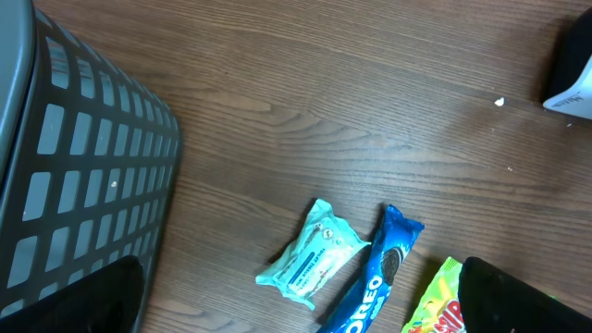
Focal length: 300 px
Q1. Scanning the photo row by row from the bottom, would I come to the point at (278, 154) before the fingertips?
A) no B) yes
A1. A

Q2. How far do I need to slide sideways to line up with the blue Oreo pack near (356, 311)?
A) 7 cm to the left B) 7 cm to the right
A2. B

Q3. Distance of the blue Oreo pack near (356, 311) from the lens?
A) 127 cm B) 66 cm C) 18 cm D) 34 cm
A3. D

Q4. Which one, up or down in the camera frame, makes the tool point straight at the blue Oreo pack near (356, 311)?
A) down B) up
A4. A

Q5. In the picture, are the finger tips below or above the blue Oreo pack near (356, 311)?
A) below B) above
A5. B

